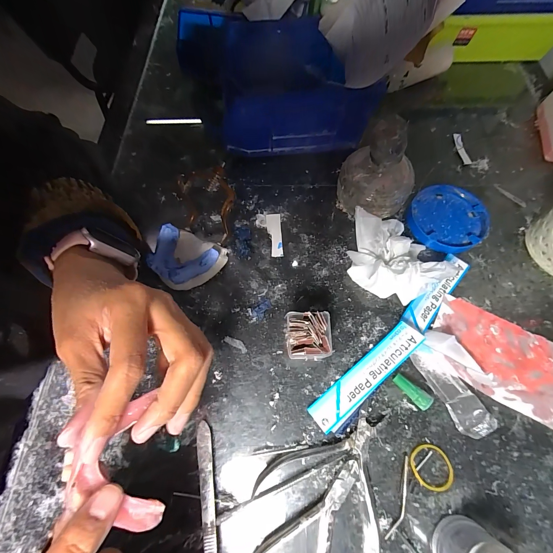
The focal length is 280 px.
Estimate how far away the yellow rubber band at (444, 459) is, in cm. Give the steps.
Edge pixels: (431, 443), (431, 491)
Real size: about 3.8 cm
Size in the image = 491 - 443 = 48 px
Distance from the camera = focal length * real size / size in the image = 280 * 3.8 / 48 = 22.2 cm
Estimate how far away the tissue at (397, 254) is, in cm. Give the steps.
Edge pixels: (356, 208), (441, 280)
Real size: about 11.2 cm
Size in the image = sqrt((441 - 356)^2 + (280 - 208)^2) = 111 px
Distance from the camera = focal length * real size / size in the image = 280 * 11.2 / 111 = 28.3 cm
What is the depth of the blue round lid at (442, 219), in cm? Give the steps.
Edge pixels: (405, 219), (489, 219)
Real size: about 9.3 cm
Size in the image = 489 - 405 = 84 px
Distance from the camera = focal length * real size / size in the image = 280 * 9.3 / 84 = 31.0 cm
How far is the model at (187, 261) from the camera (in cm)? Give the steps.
Edge pixels: (157, 233), (226, 264)
Real size: about 7.7 cm
Size in the image = sqrt((226 - 157)^2 + (264 - 233)^2) = 76 px
Distance from the camera = focal length * real size / size in the image = 280 * 7.7 / 76 = 28.4 cm
